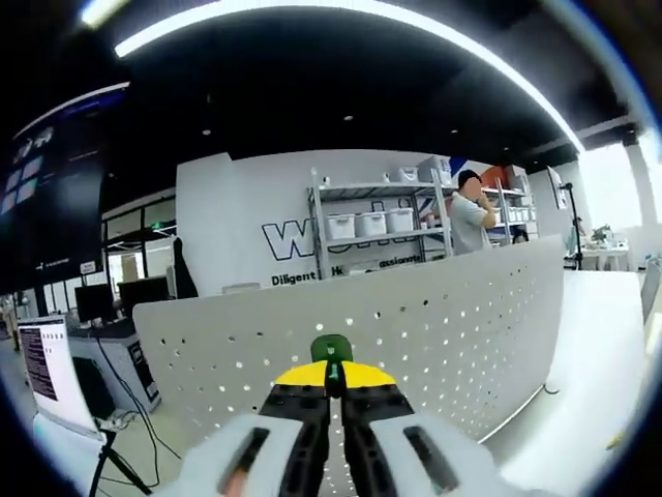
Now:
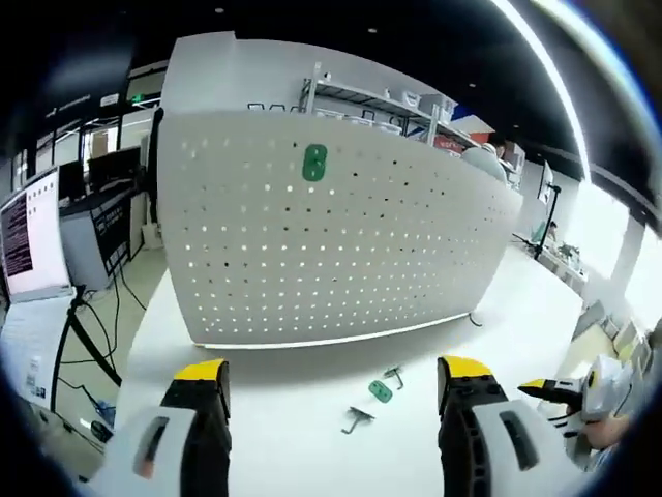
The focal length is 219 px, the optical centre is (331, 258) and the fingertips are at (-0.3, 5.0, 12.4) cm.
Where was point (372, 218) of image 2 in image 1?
[416, 358]
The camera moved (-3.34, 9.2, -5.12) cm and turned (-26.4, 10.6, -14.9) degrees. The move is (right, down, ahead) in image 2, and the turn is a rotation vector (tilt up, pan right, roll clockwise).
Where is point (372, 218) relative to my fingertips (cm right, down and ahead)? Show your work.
Same point in image 1: (416, 358)
Lens distortion: too large to triangulate
Depth ≈ 29.4 cm
Right of the camera = (x − centre x) × depth ÷ focal length = (372 − 331) × 29.4 ÷ 219 = 5.5 cm
Down from the camera = (y − centre y) × depth ÷ focal length = (218 − 258) × 29.4 ÷ 219 = -5.4 cm
Offset = (right, down, depth) − fingertips = (5.5, -5.4, 29.4) − (-0.3, 5.0, 12.4) = (5.8, -10.4, 17.0) cm
Would closing now pinch that exact spot? no
